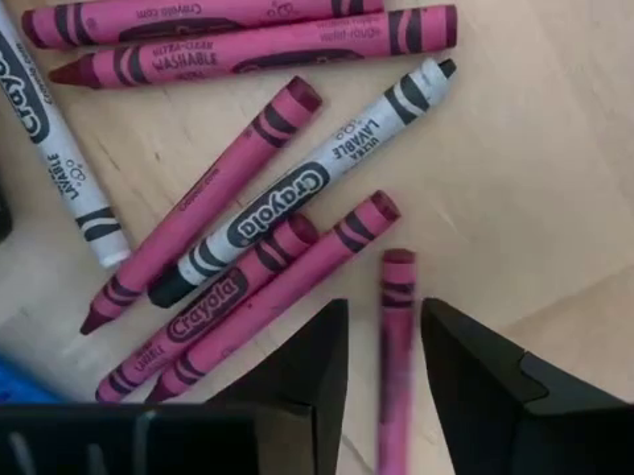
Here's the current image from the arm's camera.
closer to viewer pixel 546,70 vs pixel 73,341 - Pixel 546,70
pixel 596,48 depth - 3 inches
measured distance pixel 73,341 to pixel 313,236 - 3 inches
